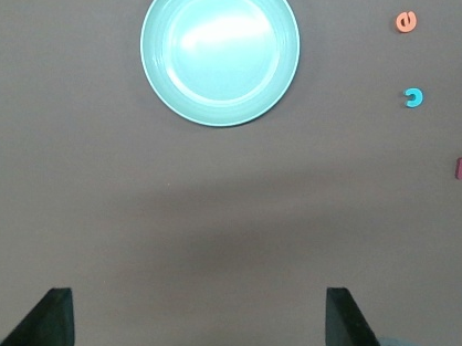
Input: Horizontal and vertical move so the jaws point at the plate at (x=220, y=41)?
1. right by 0 cm / up by 15 cm
2. right by 0 cm / down by 15 cm
Output: 1. right by 0 cm / up by 15 cm
